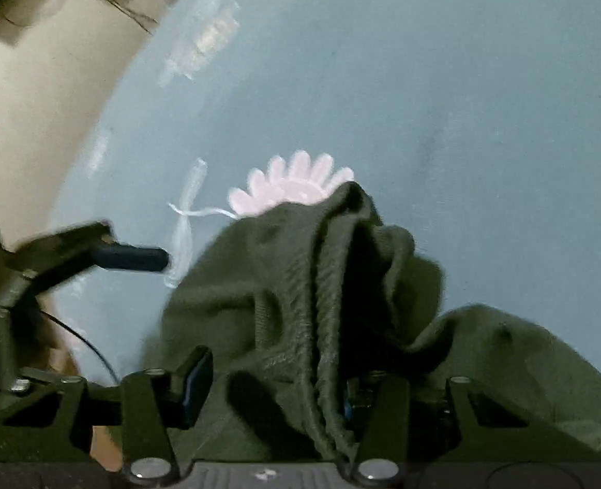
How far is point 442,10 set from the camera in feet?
0.882

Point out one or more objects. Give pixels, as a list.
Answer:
- ribbed hem [331,326]

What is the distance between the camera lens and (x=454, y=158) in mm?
221

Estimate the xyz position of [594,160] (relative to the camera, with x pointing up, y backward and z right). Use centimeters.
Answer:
(4.7, -15.9, 15.7)

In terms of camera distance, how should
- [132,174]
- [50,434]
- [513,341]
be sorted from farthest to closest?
1. [132,174]
2. [513,341]
3. [50,434]

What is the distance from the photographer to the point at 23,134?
1.353m

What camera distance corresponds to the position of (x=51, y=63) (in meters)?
1.365

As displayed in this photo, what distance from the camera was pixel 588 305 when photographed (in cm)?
14.1

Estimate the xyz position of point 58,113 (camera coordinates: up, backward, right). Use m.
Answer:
(0.620, -1.440, -1.088)

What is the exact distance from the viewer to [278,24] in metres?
0.455

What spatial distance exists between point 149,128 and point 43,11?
142.3 centimetres

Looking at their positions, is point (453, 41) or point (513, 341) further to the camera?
point (453, 41)

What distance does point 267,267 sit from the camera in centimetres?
16.0

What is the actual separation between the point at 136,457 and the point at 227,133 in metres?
0.404

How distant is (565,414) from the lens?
10.8cm

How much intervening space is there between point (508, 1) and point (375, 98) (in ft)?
0.465

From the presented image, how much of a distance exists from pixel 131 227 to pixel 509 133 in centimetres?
49.4

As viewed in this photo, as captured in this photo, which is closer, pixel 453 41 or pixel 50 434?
pixel 50 434
